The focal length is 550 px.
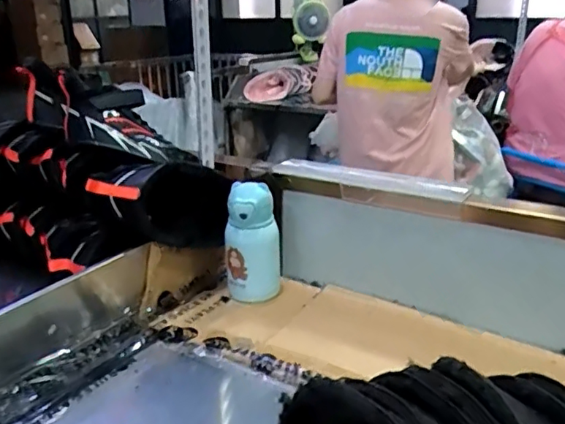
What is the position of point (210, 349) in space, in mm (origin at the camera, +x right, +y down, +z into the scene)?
(-91, 172, 699)

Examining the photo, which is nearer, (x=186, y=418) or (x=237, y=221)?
(x=186, y=418)

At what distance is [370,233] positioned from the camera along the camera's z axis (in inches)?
30.63

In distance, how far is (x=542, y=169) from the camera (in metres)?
1.927

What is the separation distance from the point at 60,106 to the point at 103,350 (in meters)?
0.387

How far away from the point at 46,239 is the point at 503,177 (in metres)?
1.370

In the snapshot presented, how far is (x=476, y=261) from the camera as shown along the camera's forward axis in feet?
2.378

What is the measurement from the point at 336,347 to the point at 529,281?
0.844 feet

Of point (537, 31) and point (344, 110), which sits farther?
point (537, 31)

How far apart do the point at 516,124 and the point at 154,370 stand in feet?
5.630

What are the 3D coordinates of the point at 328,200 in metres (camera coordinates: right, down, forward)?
(0.066, -0.016, 0.796)

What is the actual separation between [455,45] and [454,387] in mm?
1318

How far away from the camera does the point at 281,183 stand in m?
0.831

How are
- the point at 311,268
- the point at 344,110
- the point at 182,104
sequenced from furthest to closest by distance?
the point at 182,104, the point at 344,110, the point at 311,268

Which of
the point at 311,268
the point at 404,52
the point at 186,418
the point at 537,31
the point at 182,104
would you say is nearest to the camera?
the point at 186,418

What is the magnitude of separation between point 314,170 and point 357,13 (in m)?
0.887

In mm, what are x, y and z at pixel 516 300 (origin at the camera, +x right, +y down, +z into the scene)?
(301, 113, 714)

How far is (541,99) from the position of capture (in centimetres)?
191.0

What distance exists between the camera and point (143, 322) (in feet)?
2.498

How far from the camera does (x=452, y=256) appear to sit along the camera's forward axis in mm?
740

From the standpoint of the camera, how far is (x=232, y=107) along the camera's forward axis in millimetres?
2541

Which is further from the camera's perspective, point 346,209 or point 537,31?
point 537,31

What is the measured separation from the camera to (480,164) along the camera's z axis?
1.657m
